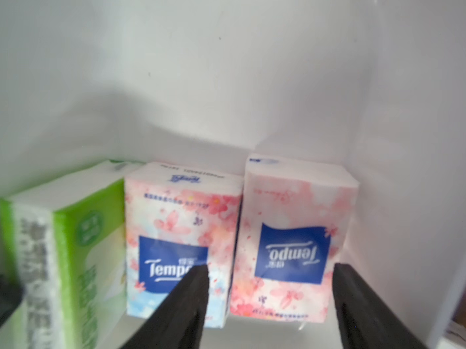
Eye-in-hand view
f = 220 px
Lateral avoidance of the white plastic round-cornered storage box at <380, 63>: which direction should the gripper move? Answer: left
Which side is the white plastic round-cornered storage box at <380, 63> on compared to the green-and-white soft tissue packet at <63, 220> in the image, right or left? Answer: right
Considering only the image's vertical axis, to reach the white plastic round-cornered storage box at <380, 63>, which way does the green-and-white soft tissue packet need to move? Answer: up
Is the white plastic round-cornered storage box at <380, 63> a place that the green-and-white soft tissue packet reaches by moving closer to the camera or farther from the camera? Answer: farther
